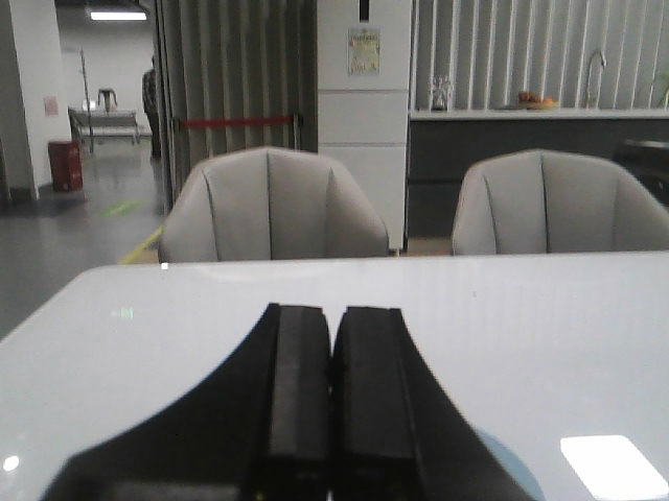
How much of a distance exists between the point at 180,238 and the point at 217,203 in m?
0.132

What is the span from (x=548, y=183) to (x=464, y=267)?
404mm

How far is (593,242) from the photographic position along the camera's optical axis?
3.619 ft

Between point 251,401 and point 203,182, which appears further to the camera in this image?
point 203,182

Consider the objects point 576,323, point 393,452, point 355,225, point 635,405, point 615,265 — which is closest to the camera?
point 393,452

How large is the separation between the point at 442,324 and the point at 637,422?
0.808ft

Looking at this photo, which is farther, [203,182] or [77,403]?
[203,182]

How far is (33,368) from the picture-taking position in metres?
0.553

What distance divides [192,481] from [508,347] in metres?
0.592

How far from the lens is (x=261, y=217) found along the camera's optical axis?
46.78 inches

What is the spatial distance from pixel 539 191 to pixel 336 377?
1.146m

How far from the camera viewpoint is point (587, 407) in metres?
0.483

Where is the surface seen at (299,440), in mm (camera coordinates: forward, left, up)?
(75, 5, -31)

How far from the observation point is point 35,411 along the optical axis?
1.563 feet

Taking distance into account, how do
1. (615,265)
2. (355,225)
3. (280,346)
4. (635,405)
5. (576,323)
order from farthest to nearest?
1. (355,225)
2. (615,265)
3. (576,323)
4. (635,405)
5. (280,346)

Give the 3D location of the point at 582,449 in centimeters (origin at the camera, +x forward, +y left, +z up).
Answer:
(42.4, -20.3, -18.3)

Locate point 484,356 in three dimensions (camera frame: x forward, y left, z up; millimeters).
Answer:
(579, -168, -145)

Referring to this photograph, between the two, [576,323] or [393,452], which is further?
[576,323]

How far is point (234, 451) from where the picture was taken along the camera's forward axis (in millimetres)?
68

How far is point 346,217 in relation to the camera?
45.06 inches

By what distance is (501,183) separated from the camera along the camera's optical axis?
1.124 m

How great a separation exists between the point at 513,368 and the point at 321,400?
52.1cm

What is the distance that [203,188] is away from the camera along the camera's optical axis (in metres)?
1.127
